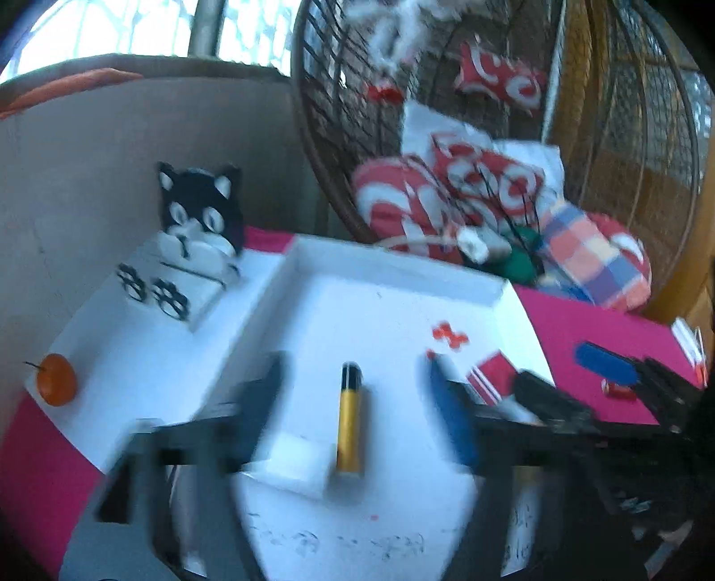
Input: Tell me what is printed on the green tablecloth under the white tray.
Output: The tablecloth is pink, not green.
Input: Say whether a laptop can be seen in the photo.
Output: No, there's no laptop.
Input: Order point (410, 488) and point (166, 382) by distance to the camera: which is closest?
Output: point (410, 488)
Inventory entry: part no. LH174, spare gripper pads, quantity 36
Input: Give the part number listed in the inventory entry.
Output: The part number listed is LH174.
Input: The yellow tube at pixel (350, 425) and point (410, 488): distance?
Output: 6.1 cm
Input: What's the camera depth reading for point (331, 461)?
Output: 13.0 cm
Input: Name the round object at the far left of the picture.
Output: An orange fruit with a stem
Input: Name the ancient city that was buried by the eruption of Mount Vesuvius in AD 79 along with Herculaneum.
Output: Pompeii was buried along with Herculaneum in that eruption.
